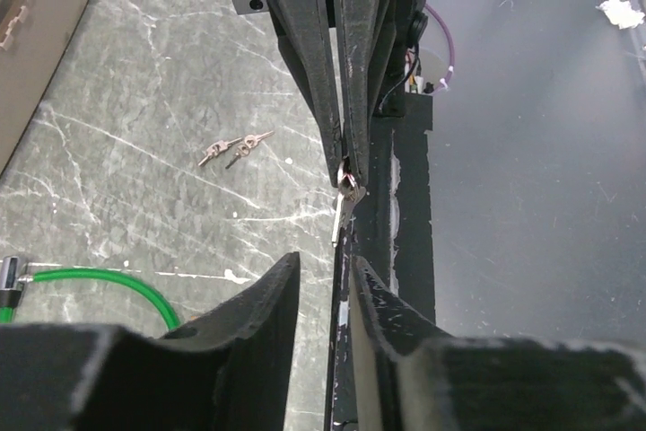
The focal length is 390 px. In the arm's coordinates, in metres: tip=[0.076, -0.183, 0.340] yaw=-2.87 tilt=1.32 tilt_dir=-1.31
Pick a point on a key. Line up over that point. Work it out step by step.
Key: at (222, 145)
Where the gripper would land: (316, 351)
Offset right in the picture ≈ -0.142 m
Offset up in the picture ≈ 0.268 m
Picture right, in the arm's axes = (cos(yaw), sin(yaw)) = (cos(-2.87), sin(-2.87)) = (-0.963, -0.268)
Picture up, in the arm's axes = (-sin(yaw), cos(yaw)) = (0.268, -0.963)
Move = offset right × picture right + offset up × picture up = -0.142 × (-0.963, -0.268) + 0.268 × (0.268, -0.963) = (0.209, -0.220) m
Goal = tip + move = (0.076, -0.183) + (0.209, -0.220) = (0.285, -0.403) m
Length of the move = √(0.209² + (-0.220)²) = 0.303 m
Already lined up (within 0.02 m)? 0.303 ≥ 0.02, so no
